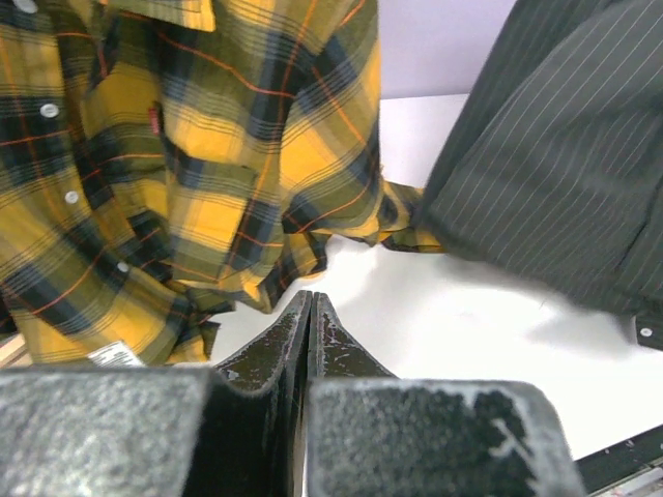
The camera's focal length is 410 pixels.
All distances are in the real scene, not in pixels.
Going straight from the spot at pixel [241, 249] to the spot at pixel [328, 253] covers 24 centimeters.
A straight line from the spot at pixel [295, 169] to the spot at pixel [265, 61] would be 9 centimeters long.
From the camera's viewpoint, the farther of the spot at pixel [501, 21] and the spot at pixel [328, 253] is the spot at pixel [501, 21].
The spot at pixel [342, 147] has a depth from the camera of 31 centimeters.
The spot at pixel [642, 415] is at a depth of 51 centimeters.
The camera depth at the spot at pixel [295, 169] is 32 centimeters.
